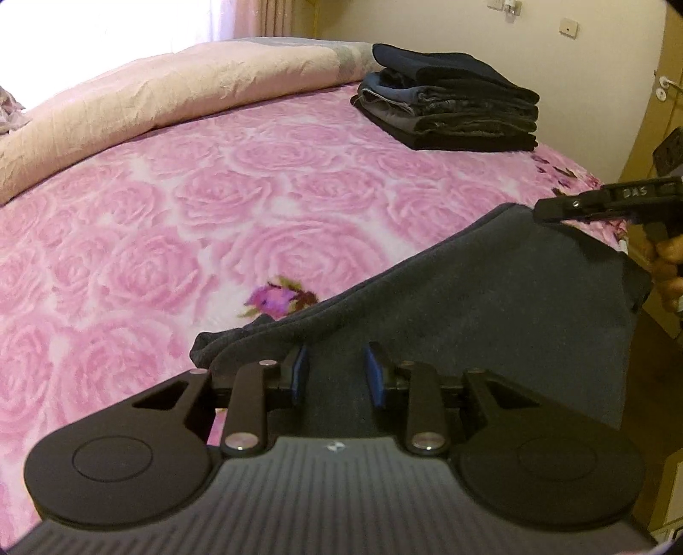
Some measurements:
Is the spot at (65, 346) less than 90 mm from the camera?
No.
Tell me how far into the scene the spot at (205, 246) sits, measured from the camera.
Roughly 262 mm.
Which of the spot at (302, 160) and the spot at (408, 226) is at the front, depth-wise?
The spot at (408, 226).
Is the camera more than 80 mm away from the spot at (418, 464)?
No.
